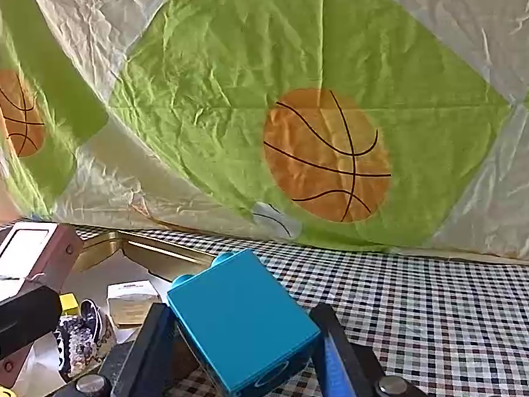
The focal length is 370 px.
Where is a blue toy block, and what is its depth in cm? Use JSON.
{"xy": [241, 336], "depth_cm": 9.9}
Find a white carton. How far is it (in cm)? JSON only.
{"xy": [130, 300], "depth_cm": 26.5}
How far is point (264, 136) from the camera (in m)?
0.44
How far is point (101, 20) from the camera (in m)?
0.45
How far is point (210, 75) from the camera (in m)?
0.44
